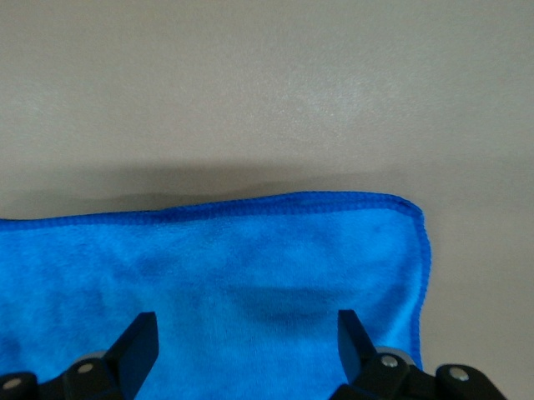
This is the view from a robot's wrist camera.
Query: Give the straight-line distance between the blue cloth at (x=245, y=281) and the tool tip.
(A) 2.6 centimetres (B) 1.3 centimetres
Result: (A)
